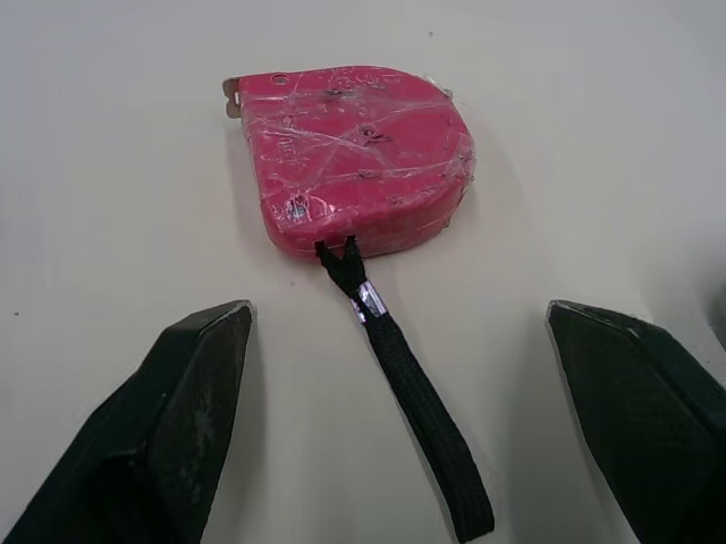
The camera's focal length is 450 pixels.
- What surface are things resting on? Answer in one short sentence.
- They are resting on a plain, smooth whitish surface.
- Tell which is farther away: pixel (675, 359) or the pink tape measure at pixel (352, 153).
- the pink tape measure at pixel (352, 153)
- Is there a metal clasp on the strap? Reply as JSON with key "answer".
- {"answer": "yes"}
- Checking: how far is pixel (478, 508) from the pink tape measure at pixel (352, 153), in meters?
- 0.079 meters
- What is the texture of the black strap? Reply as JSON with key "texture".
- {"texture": "woven"}
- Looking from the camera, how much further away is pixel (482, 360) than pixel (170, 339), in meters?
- 0.022 meters
